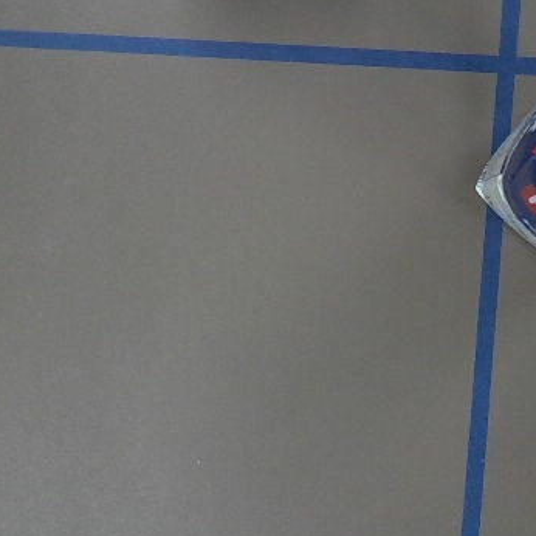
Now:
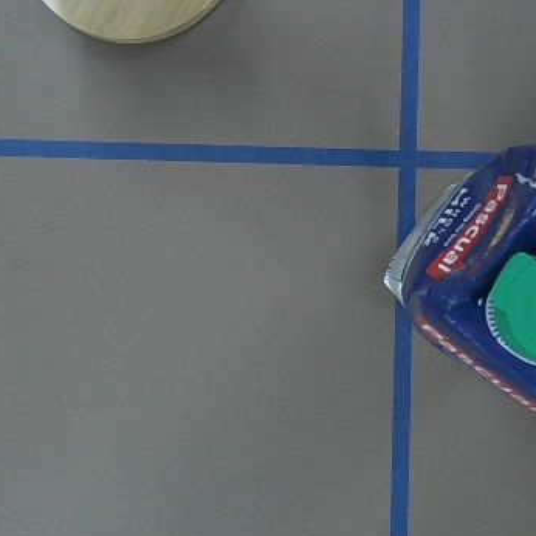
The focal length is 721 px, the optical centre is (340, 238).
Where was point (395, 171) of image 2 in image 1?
[493, 77]
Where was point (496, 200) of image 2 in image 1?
out of view
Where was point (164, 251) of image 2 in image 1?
[258, 150]
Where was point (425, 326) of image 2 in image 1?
[533, 197]
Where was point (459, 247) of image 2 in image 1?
out of view
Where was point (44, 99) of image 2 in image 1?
out of view
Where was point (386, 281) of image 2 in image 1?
[478, 187]
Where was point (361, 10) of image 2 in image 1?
out of view
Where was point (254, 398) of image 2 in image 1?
[340, 298]
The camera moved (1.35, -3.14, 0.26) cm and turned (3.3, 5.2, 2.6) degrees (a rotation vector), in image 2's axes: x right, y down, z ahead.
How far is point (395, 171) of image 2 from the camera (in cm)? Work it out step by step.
Same point in image 1: (493, 77)
Lens distortion: small
Corrected for the turn = (493, 77) rotated by (-3.3, -5.2, -2.6) degrees = (418, 117)
Parallax in y = 117 − 171 = -54 px
Pixels from centre = 117 − 238 = -121 px
Depth = (focal length × move down − pixels from centre × move ahead) / parallax = (721 × (-3.14) − (-121) × 0.26) / (-54) = (-2263.94 − (-31.46)) / (-54) = -2232.48 / (-54) = 41.3 cm
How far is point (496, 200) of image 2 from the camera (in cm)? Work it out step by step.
Same point in image 1: out of view, so can't triangulate
Estimated depth ≈ 26.6 cm
